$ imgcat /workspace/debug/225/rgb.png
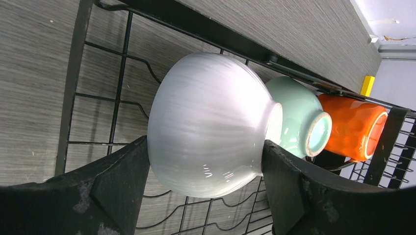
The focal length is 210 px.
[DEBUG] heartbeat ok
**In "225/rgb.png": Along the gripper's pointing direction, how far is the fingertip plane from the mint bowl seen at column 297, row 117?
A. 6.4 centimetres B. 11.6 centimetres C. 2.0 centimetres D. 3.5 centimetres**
A

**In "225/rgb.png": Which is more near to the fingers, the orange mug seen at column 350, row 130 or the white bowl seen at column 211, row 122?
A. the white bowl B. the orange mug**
A

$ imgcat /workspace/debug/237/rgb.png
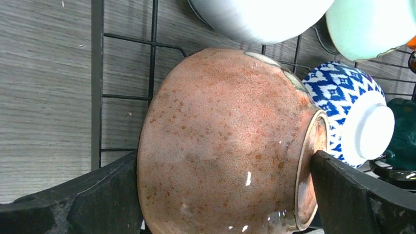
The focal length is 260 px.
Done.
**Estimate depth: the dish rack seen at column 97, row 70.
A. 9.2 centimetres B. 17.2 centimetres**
B

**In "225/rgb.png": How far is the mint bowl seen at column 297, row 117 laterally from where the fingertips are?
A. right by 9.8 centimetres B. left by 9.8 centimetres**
A

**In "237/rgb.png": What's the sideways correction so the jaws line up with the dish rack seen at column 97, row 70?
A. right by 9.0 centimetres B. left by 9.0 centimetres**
B

